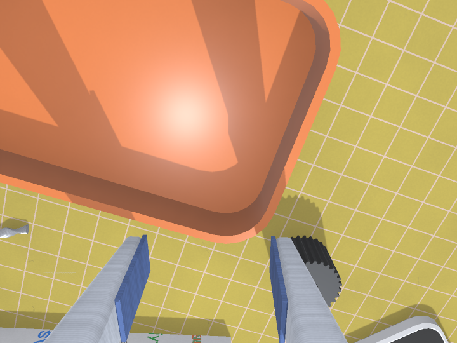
**Compared with the jaws, is the tray at x=163, y=105 on the left or the right?
A) right
B) left**
B)

**How far is it from the fingertips to pixel x=375, y=298?
A) 197 mm
B) 94 mm
C) 65 mm
D) 136 mm**
B)

**How far is the tray at x=163, y=105 from the tool's pointing line, up or down, in the wrist camera image?
A) 56 mm up
B) 56 mm down**
A)

**Estimate the sideways and vertical offset of pixel x=280, y=142 from the gripper's line of sight.
A) 29 mm to the left / 41 mm up
B) 29 mm to the left / 41 mm down
C) 29 mm to the right / 41 mm up
D) 29 mm to the right / 41 mm down**
C)

**Give the horizontal offset in the image from the fingertips to pixel x=393, y=252.
A) 86 mm to the right
B) 86 mm to the left**
A)

**How far away along the pointing direction is pixel x=280, y=142 from the gripper fingertips in millimeters? No need to be exact.**
19 mm.

**how far do the fingers have to go forward to get to the tray at x=163, y=105
Give it in millimeters. No need to be exact.**
18 mm.

